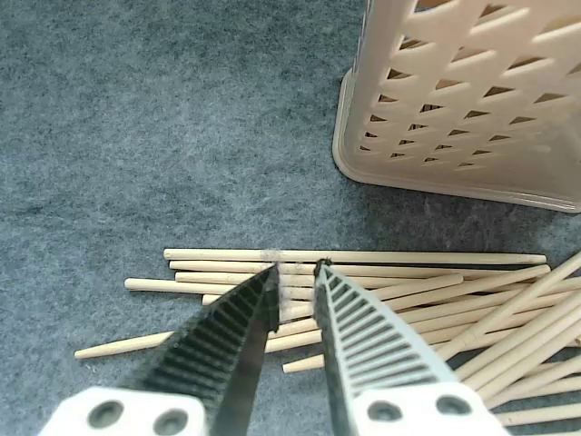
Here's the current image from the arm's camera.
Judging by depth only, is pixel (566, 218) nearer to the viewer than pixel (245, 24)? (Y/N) Y
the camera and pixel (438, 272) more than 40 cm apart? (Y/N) N
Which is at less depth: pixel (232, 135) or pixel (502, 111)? Pixel (502, 111) is closer.
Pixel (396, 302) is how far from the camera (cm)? Estimated at 19.9 cm.
